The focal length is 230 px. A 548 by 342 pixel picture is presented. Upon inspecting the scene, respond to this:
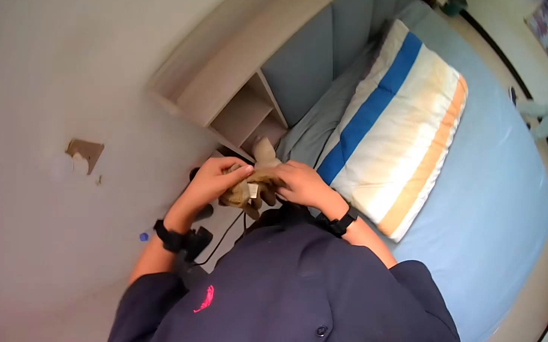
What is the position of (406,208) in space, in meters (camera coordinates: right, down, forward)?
(0.502, 0.125, 0.754)

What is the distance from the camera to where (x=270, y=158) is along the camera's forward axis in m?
0.823

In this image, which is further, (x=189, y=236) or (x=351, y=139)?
(x=351, y=139)

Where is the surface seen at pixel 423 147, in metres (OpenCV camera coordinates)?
(0.575, -0.103, 0.750)

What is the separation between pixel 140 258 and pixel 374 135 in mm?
798

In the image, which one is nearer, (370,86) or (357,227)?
(357,227)

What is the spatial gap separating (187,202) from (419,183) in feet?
2.660

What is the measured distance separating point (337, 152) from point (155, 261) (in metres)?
0.687

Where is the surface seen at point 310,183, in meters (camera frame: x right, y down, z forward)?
(0.071, 0.024, 0.449)

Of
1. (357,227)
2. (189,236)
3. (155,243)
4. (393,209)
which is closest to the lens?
(155,243)

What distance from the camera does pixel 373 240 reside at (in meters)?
0.402

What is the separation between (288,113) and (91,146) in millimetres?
627

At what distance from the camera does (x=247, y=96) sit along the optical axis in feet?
2.273

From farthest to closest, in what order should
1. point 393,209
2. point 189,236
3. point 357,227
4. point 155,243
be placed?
1. point 393,209
2. point 357,227
3. point 189,236
4. point 155,243

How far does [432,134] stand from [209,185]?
0.840 meters

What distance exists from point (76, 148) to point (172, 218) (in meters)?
0.253

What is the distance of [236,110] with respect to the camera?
706 millimetres

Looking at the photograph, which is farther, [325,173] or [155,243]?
[325,173]

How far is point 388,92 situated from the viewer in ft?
2.550

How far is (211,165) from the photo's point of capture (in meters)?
0.372

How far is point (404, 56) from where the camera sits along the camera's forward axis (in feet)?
2.461

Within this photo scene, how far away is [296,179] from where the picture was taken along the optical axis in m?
0.456

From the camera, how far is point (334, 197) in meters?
0.441
